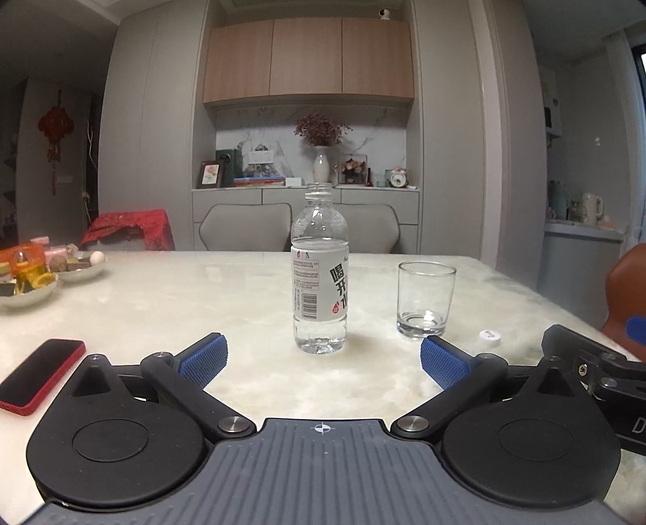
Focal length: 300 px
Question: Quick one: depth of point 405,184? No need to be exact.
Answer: 1.6 meters

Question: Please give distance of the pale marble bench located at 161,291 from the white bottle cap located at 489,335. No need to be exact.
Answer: 0.5 meters

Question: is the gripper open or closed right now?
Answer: it's open, with a wide gap between the two blue-padded fingers.

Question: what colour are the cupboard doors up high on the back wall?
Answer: light wood brown

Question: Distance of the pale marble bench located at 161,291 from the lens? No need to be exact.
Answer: 0.5 meters

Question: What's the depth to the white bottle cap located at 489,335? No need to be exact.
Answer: 0.3 meters

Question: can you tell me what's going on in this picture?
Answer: an open gripper is facing a pale marble-look table with a clear water bottle, a glass, a small white cap, a phone and some dishes of snacks on it, with chairs and cabinets behind.

